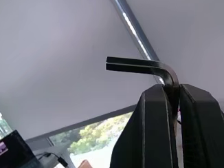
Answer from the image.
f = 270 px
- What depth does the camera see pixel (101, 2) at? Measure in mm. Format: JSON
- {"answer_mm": 946}
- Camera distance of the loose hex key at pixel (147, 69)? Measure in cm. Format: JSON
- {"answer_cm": 10.1}
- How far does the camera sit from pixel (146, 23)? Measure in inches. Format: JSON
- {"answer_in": 34.4}
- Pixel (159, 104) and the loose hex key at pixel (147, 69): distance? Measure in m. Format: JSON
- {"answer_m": 0.024}
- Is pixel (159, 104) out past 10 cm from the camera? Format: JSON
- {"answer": false}
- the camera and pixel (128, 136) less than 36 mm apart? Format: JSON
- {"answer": false}
